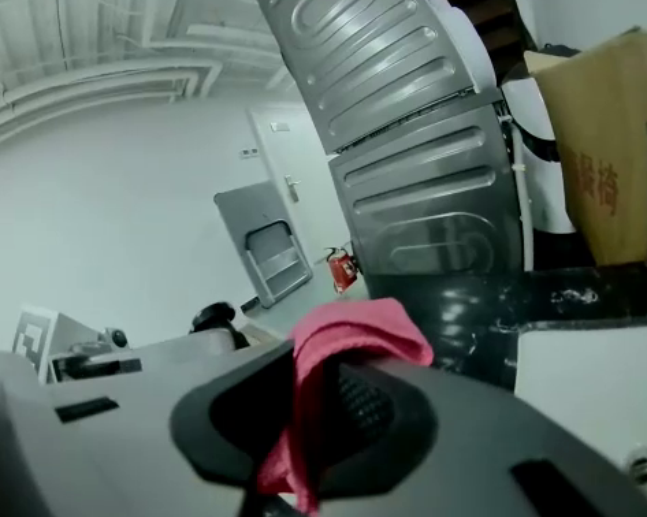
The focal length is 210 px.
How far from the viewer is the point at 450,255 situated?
1.733 feet

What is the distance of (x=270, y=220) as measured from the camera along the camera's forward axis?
74.93 inches

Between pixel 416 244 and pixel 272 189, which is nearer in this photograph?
pixel 416 244

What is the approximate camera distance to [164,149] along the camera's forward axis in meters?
1.421

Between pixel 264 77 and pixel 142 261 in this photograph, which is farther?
pixel 264 77

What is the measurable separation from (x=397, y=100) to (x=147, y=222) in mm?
1893

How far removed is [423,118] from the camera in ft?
1.354

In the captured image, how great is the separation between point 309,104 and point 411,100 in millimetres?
338

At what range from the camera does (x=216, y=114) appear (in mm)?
1715

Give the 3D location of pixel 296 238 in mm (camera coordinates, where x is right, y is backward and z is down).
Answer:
(-278, -2071, -200)

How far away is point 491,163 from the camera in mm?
370

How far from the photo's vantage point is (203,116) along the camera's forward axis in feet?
5.337

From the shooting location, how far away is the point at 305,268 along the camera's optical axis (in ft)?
6.974

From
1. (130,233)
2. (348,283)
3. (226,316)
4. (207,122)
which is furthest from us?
(207,122)

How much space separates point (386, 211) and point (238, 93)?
96.03 inches

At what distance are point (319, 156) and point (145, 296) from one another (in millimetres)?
2551

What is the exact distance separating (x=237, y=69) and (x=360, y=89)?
7.145 ft

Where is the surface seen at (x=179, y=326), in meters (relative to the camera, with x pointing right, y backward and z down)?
(-1.220, -1.519, 0.601)

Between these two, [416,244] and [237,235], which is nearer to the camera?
[416,244]

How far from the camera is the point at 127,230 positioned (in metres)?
1.253

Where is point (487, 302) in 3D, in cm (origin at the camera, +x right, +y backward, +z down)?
(21.2, -23.0, 6.0)

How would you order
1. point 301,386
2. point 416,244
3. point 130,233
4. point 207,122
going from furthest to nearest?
1. point 207,122
2. point 130,233
3. point 416,244
4. point 301,386

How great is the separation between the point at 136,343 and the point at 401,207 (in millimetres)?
2059
